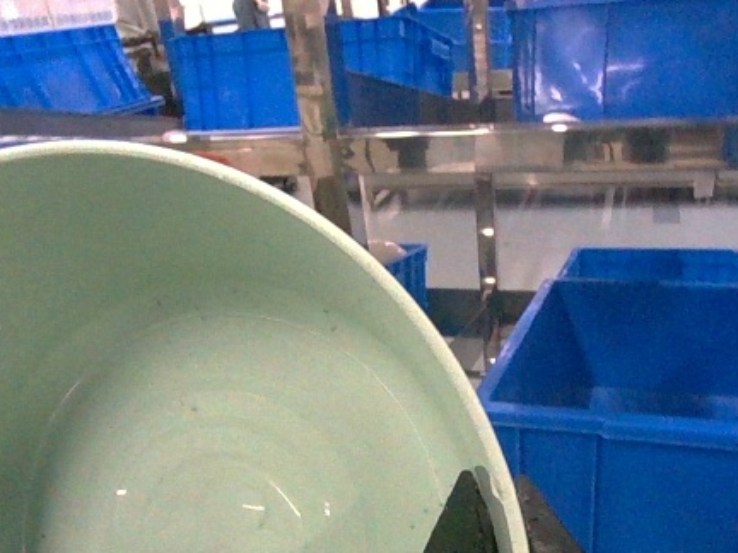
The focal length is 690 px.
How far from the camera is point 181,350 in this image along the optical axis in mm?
124

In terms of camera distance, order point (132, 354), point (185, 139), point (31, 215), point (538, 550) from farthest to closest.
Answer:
point (185, 139)
point (132, 354)
point (31, 215)
point (538, 550)

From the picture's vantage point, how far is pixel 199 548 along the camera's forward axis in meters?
0.12

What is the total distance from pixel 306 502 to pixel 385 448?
19mm

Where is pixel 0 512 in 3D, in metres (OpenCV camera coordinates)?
(-0.068, 0.044, 0.129)

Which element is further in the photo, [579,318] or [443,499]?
[579,318]

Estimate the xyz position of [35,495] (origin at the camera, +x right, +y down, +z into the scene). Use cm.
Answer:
(-6.2, 4.1, 13.0)

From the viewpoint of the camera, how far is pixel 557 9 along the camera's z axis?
3.194 ft

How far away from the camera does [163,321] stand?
0.407ft

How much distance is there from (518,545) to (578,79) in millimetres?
1010

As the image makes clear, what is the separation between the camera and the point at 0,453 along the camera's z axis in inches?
5.03

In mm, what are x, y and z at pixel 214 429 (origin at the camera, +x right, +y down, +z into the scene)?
(-28, 28, 123)

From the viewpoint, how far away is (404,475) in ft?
0.35

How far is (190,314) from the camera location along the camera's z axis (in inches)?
4.82

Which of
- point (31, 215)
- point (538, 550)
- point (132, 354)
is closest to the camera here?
point (538, 550)

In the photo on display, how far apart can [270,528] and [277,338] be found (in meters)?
0.03

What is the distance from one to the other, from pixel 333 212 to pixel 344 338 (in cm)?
64.5

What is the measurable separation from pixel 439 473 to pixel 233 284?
46 millimetres

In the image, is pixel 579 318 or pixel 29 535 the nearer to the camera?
pixel 29 535

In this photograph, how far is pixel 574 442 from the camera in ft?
1.84

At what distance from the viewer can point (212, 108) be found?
1.29m

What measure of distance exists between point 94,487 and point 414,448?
2.47 inches

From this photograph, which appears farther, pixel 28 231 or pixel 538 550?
pixel 28 231
